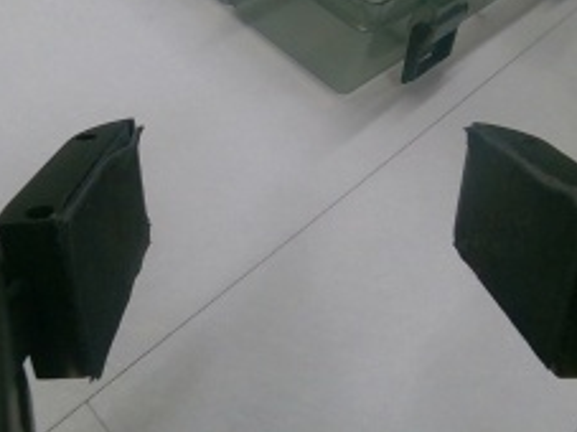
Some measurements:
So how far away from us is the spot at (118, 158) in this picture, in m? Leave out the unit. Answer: 0.09
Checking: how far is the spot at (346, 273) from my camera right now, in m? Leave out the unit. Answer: 0.17
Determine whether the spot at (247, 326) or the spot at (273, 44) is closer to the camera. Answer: spot at (247, 326)
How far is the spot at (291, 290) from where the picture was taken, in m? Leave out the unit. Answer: 0.16
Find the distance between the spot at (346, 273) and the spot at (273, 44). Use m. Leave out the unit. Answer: 0.10
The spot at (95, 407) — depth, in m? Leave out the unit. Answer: 0.13
